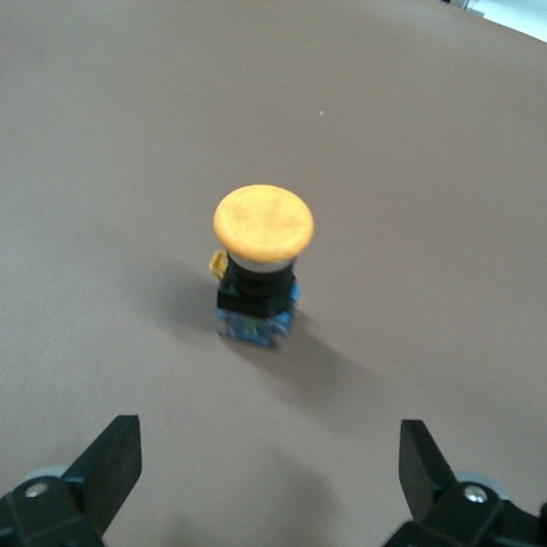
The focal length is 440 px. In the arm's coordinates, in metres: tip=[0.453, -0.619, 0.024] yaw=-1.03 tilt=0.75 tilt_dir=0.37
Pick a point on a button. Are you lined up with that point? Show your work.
Button: at (261, 245)
Going straight down, the gripper lands at: (265, 465)
Offset right in the picture ~ -0.009 m
Offset up in the picture ~ 0.063 m
Picture right, in the arm's axes = (cos(yaw), sin(yaw)) = (cos(-1.03), sin(-1.03)) = (0.515, -0.857)
Picture up, in the arm's axes = (-sin(yaw), cos(yaw)) = (0.857, 0.515)
Move = offset right * picture right + offset up * picture up = -0.009 * (0.515, -0.857) + 0.063 * (0.857, 0.515) = (0.049, 0.040) m
New position = tip + move = (0.453, -0.619) + (0.049, 0.040) = (0.502, -0.579) m
Length of the move = sqrt(0.049**2 + 0.040**2) = 0.063 m
Lined up (within 0.02 m)? 0.063 >= 0.02, so no
